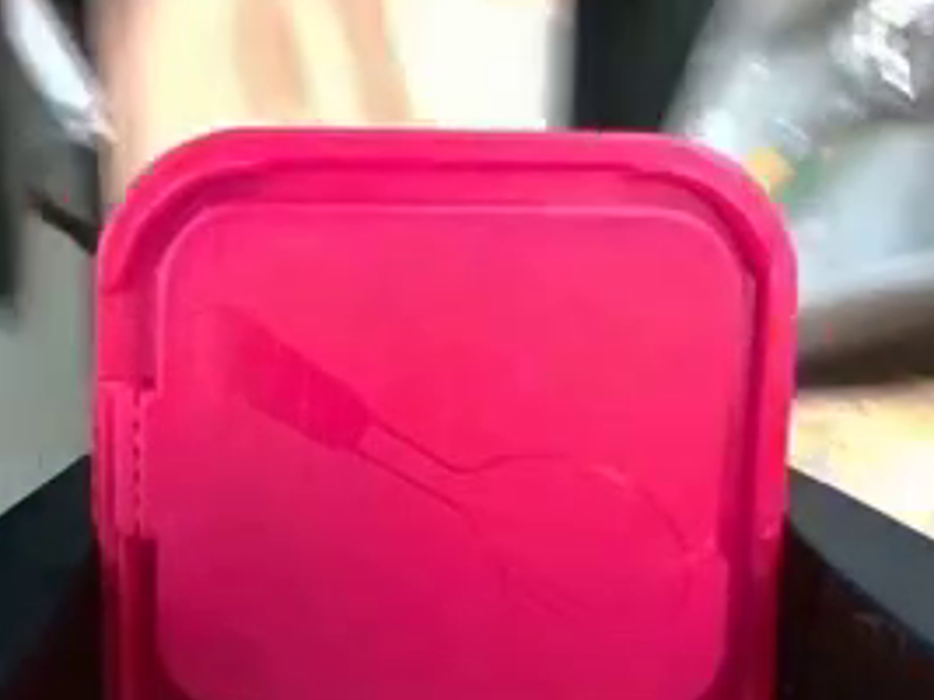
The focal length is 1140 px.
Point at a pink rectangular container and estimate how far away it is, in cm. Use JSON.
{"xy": [449, 330], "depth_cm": 7.5}
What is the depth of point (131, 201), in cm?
7.6
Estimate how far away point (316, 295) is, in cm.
7.5
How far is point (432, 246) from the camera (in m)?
0.074
